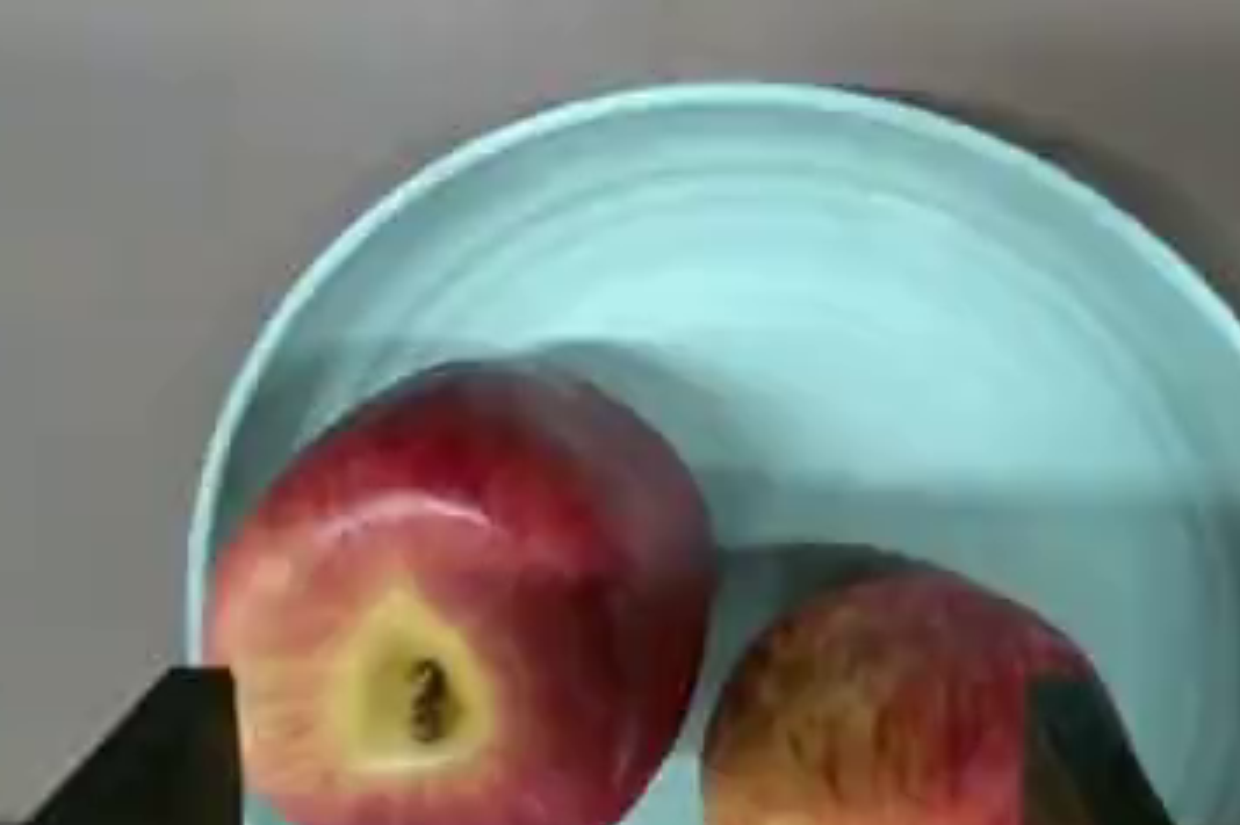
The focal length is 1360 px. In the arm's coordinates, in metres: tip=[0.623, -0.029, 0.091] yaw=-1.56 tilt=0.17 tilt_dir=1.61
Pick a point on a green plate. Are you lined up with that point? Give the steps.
Green plate: at (1175, 447)
Where the gripper would land: (755, 477)
Error right in the image: about 0.071 m
Error up in the image: about 0.011 m
Image right, in the arm's axes = (cos(yaw), sin(yaw)) = (cos(-1.56), sin(-1.56)) = (0.011, -1.000)
Image up, in the arm's axes = (-sin(yaw), cos(yaw)) = (1.000, 0.011)
Move = error right * image right + error up * image up = 0.071 * (0.011, -1.000) + 0.011 * (1.000, 0.011) = (0.012, -0.071) m
New position = tip + move = (0.623, -0.029) + (0.012, -0.071) = (0.635, -0.100) m
Length of the move = sqrt(0.012^2 + (-0.071)^2) = 0.072 m
Lined up (within 0.02 m)? 0.072 >= 0.02, so no
